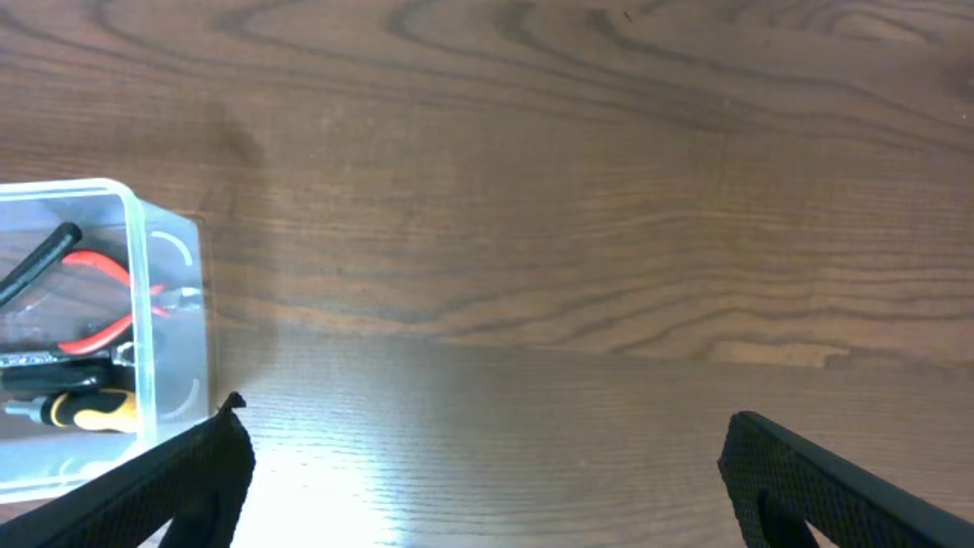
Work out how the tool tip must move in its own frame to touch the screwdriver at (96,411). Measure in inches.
left: 10.9 in, then down: 6.5 in, then forward: 8.0 in
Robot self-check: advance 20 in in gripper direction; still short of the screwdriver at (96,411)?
no
